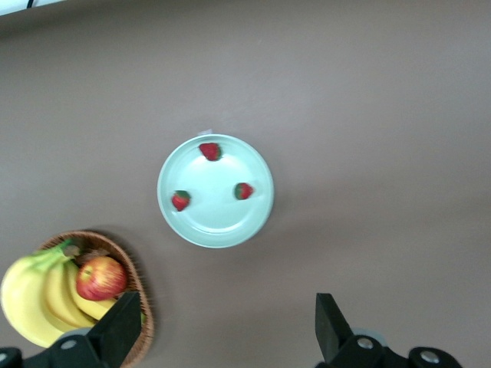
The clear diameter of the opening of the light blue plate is 18.9 cm.
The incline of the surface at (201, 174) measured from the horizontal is 2°.
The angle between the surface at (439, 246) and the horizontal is 0°.
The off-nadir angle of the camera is 6°.
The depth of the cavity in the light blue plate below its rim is 2.0 cm.
